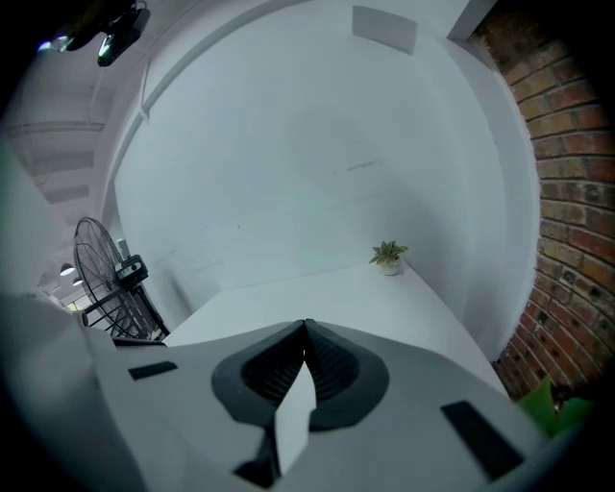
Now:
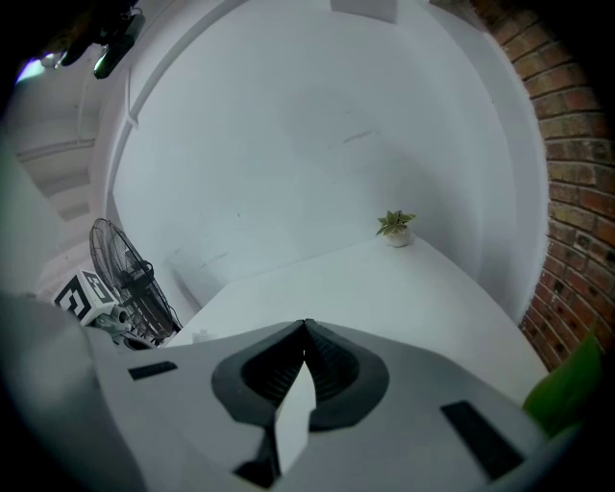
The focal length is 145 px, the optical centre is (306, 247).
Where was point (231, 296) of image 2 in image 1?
[223, 305]
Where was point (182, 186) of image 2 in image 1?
[186, 190]
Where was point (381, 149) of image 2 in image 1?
[383, 180]
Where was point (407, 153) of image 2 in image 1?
[407, 186]
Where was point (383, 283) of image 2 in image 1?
[371, 312]
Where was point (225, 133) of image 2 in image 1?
[235, 145]
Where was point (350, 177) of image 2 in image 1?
[350, 204]
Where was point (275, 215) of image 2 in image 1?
[275, 232]
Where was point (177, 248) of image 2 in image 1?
[173, 249]
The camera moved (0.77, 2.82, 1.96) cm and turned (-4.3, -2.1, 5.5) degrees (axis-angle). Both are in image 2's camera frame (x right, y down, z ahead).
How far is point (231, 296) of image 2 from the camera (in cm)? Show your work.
In image 1: (223, 305)
Lens distortion: too large to triangulate
Estimated depth ≈ 49.2 cm
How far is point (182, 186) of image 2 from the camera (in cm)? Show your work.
In image 1: (186, 190)
Lens distortion: too large to triangulate
Estimated depth ≈ 51.6 cm
